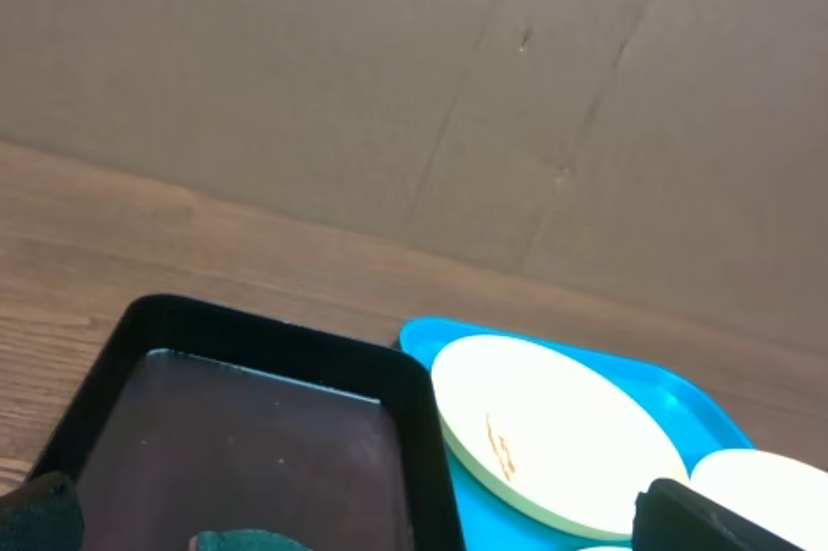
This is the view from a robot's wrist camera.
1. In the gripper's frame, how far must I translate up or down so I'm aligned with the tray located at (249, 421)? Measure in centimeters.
down 13.7
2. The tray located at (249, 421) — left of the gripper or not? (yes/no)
Yes
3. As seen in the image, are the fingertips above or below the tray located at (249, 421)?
Below
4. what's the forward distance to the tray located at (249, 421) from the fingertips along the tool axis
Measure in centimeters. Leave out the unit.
19.7
